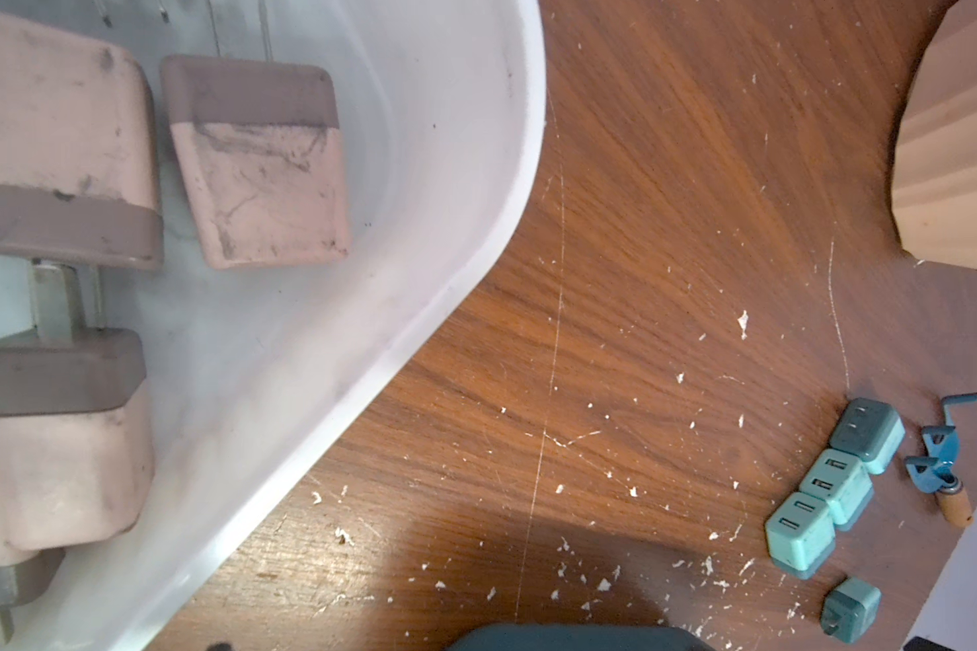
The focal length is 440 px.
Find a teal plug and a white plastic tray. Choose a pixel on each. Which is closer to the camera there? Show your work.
Teal plug: pixel (849, 610), depth ≈ 40.9 cm
White plastic tray: pixel (276, 348), depth ≈ 14.7 cm
Compare the depths: 14.7 < 40.9
Answer: white plastic tray
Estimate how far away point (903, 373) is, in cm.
36.8
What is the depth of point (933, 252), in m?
0.295
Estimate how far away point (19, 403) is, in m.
0.095
